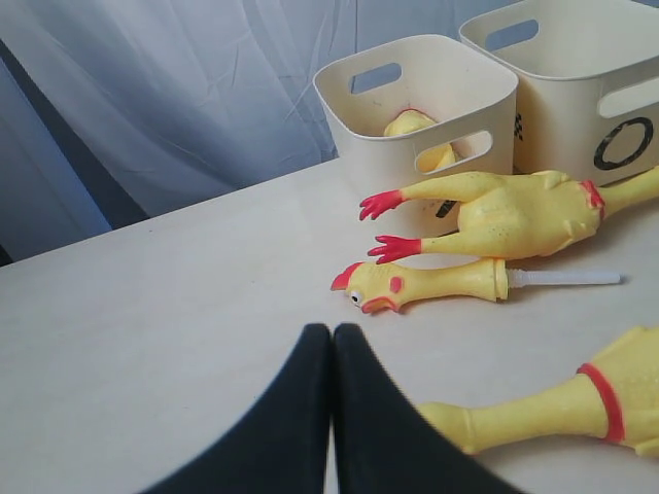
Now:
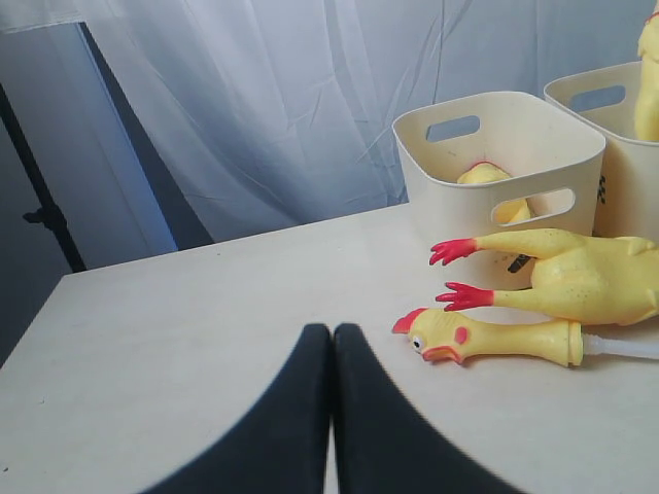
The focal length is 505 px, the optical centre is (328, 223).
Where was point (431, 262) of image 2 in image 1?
[361, 218]
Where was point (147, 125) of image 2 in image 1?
[56, 100]
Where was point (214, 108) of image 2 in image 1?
[126, 76]
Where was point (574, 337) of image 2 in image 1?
[499, 273]
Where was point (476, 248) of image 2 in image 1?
[402, 199]
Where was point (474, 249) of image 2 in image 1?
[400, 200]
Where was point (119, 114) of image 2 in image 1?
[24, 91]
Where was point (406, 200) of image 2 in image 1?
[337, 155]
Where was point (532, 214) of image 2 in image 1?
[457, 157]
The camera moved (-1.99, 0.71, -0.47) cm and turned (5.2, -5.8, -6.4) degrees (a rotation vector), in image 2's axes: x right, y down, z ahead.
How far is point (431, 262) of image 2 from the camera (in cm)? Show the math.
In image 1: (361, 218)
Lens distortion: small
With the camera's turn undone = (361, 218) rotated by (-5.2, 5.8, 6.4) degrees = (411, 271)
Disparity in x = 411 − 431 = -20 px
Pixels from centre = 411 − 328 = 83 px
Depth = (focal length × move right − pixels from centre × move ahead) / disparity = (505 × (-1.99) − 83 × (-0.47)) / (-20) = (-1004.95 − (-39.01)) / (-20) = -965.94 / (-20) = 48.3 cm
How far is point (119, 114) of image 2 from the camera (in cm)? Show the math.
In image 1: (24, 91)
Lens distortion: small
With the camera's turn undone = (24, 91) rotated by (-5.2, 5.8, 6.4) degrees = (108, 117)
Disparity in x = 108 − 119 = -11 px
Pixels from centre = 108 − 328 = -220 px
Depth = (focal length × move right − pixels from centre × move ahead) / disparity = (505 × (-1.99) − (-220) × (-0.47)) / (-11) = (-1004.95 − 103.4) / (-11) = -1108.35 / (-11) = 100.8 cm
